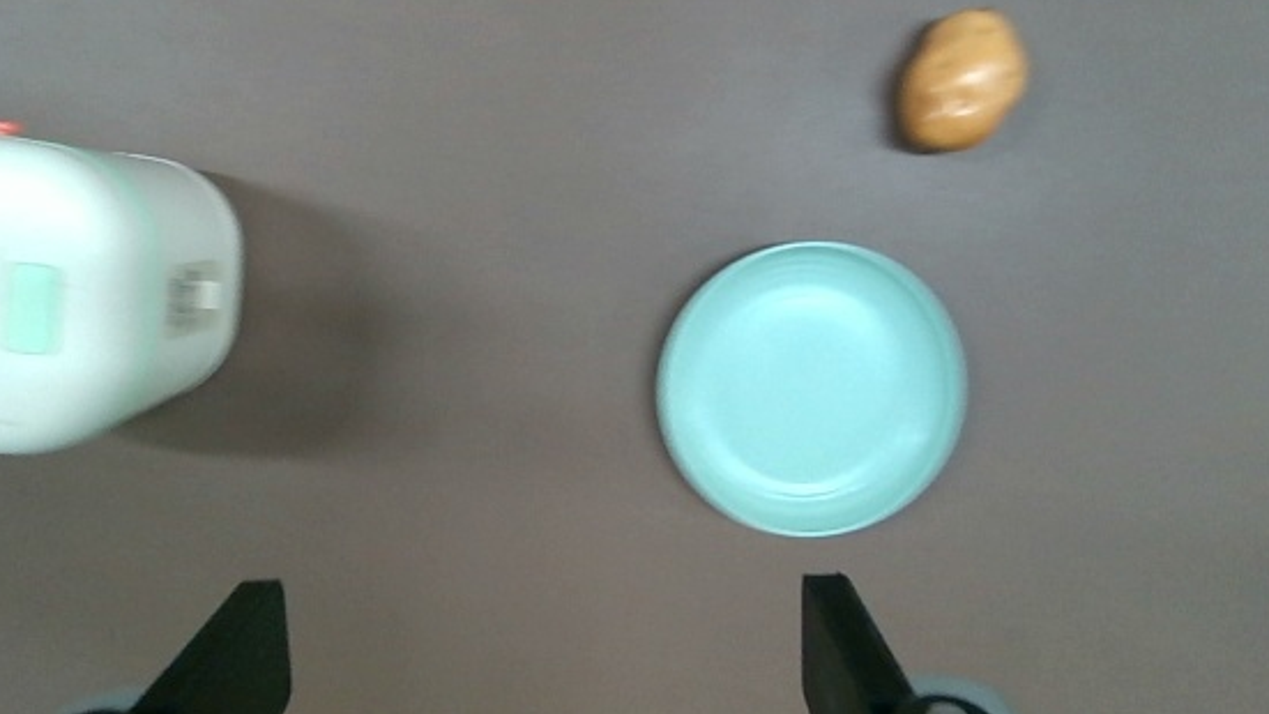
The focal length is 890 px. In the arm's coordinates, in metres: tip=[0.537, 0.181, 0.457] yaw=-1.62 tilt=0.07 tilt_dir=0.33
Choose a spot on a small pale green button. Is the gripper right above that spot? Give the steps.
Small pale green button: pixel (33, 286)
Spot straight below the gripper: (616, 299)
Gap right in the picture: about -0.281 m
Gap up in the picture: about 0.030 m
Picture right, in the arm's axes = (cos(yaw), sin(yaw)) = (cos(-1.62), sin(-1.62)) = (-0.049, -0.999)
Picture up, in the arm's axes = (-sin(yaw), cos(yaw)) = (0.999, -0.049)
Move = gap right * picture right + gap up * picture up = -0.281 * (-0.049, -0.999) + 0.030 * (0.999, -0.049) = (0.044, 0.279) m
New position = tip + move = (0.537, 0.181) + (0.044, 0.279) = (0.581, 0.460) m
Length of the move = sqrt(0.044^2 + 0.279^2) = 0.282 m
Lined up (within 0.02 m)? 0.282 >= 0.02, so no
